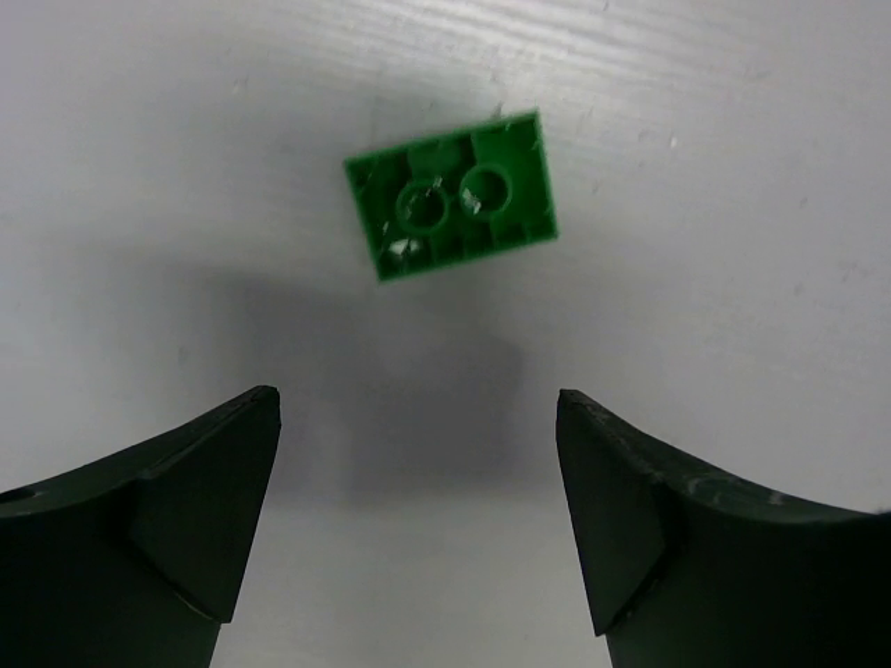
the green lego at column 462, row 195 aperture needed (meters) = 0.03
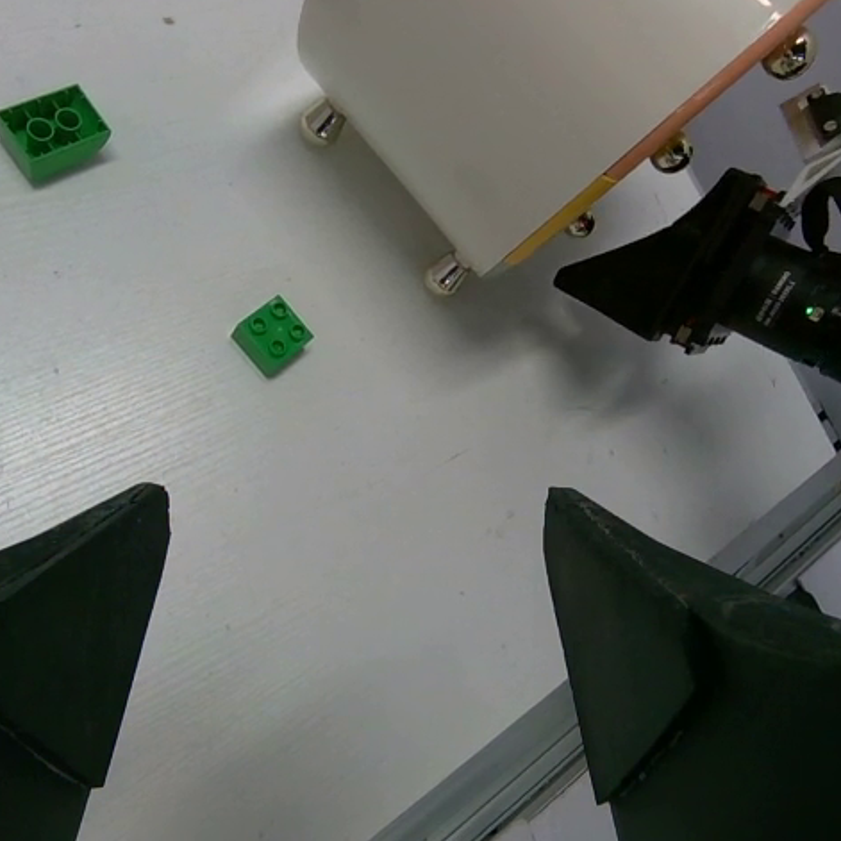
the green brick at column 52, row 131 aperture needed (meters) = 0.05
